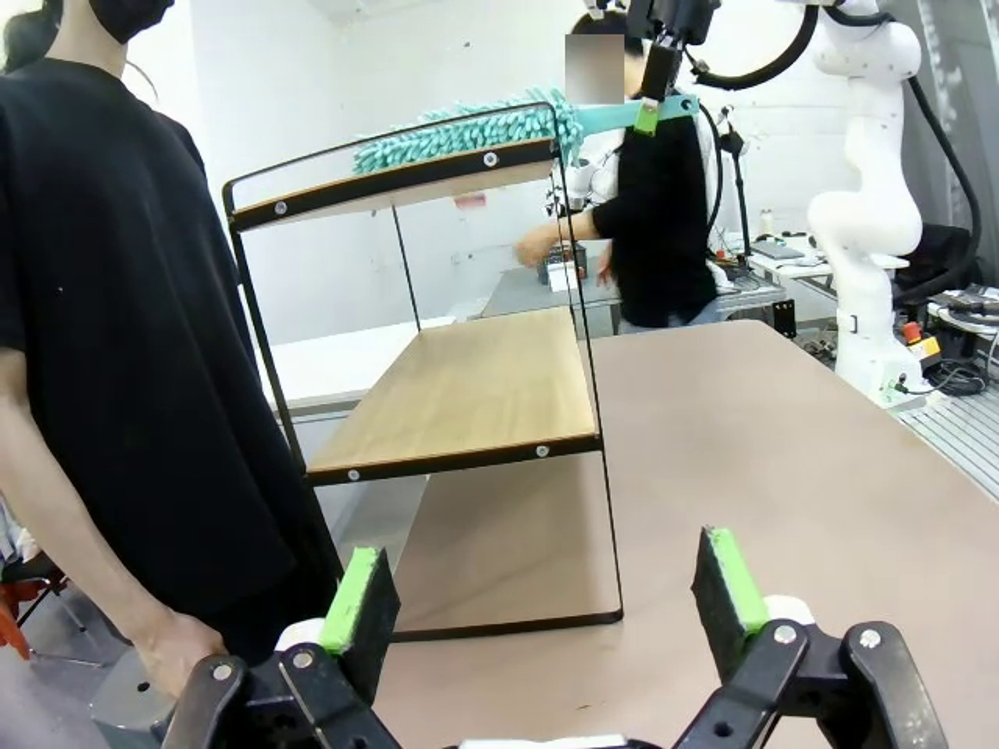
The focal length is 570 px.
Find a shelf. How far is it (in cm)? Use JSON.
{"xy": [467, 392], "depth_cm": 46.5}
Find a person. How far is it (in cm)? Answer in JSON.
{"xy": [110, 314], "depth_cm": 43.0}
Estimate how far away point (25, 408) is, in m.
0.37
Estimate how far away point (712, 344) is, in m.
0.98
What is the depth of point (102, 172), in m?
0.41
